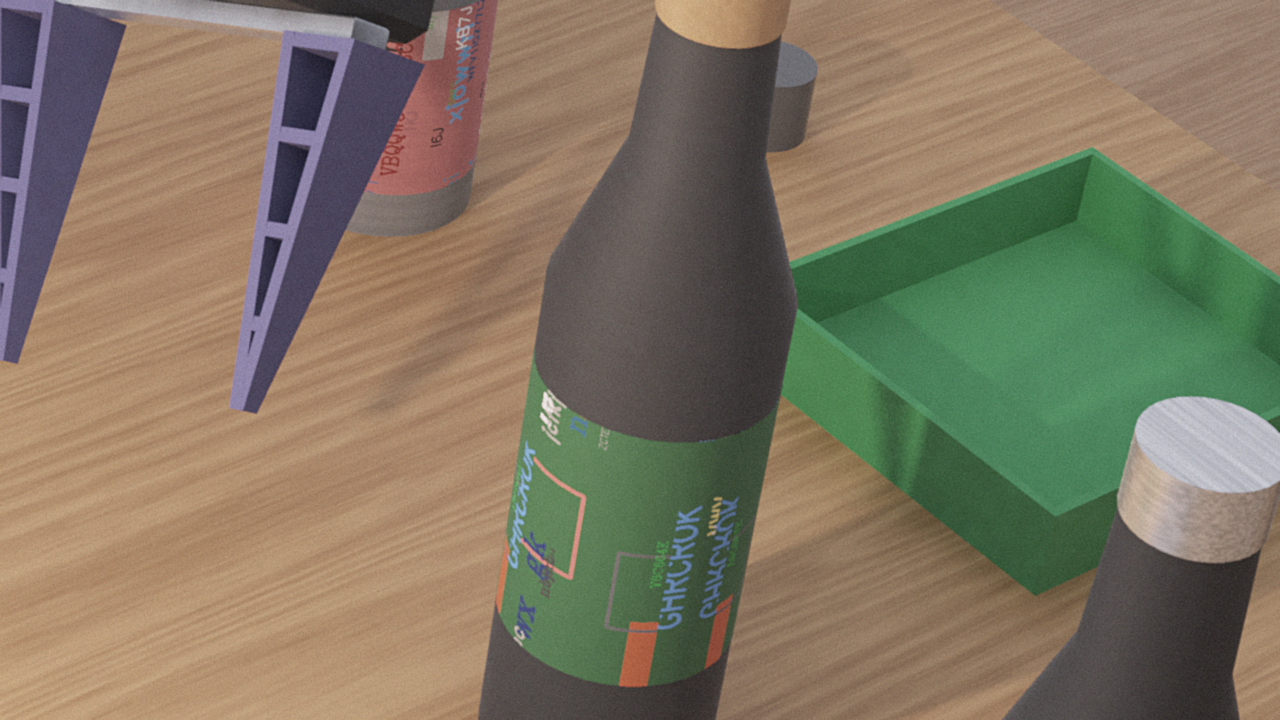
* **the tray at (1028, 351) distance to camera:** 47.2 inches
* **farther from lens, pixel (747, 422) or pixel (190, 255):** pixel (190, 255)
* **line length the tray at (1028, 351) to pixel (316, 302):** 8.3 inches
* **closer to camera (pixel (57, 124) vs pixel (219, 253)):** pixel (57, 124)
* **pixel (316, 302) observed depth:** 46.2 inches
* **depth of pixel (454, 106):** 46.7 inches
